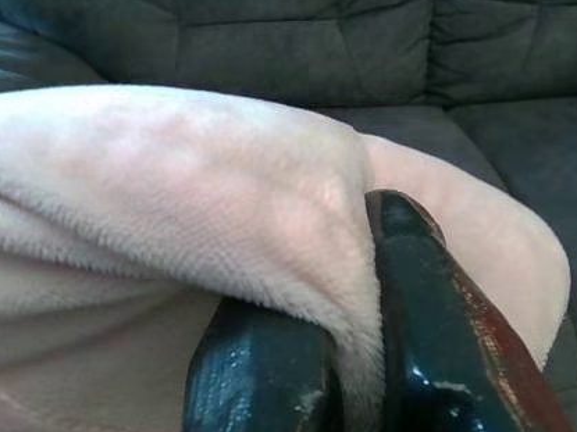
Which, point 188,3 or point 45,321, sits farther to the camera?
point 188,3

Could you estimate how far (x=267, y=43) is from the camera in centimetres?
81.5

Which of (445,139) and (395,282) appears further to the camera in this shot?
(445,139)

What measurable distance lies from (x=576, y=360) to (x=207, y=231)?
0.548 meters

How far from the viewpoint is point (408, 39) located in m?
0.859

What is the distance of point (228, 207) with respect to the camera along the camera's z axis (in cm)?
6.3

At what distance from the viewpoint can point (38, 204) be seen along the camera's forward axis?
66 mm

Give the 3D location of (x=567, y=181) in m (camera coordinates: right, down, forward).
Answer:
(0.332, -0.041, 0.678)

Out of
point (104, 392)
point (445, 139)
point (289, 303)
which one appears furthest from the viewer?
point (445, 139)

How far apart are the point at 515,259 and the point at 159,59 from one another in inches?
30.49

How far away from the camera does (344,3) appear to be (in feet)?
2.700

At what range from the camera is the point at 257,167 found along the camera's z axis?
6.9cm

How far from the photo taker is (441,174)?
105 mm

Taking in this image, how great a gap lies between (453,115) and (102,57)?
1.732 ft

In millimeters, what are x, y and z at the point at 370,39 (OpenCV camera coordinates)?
(120, -261, 845)

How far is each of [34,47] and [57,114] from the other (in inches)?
30.77

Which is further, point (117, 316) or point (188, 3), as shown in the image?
point (188, 3)

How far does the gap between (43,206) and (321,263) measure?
34mm

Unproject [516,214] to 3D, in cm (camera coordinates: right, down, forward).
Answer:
(4.2, 0.0, 10.4)

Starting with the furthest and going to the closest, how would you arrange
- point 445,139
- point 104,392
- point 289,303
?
point 445,139 → point 104,392 → point 289,303

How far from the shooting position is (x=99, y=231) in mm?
64

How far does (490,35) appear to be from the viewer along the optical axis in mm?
865

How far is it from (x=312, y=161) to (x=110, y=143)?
0.086 ft
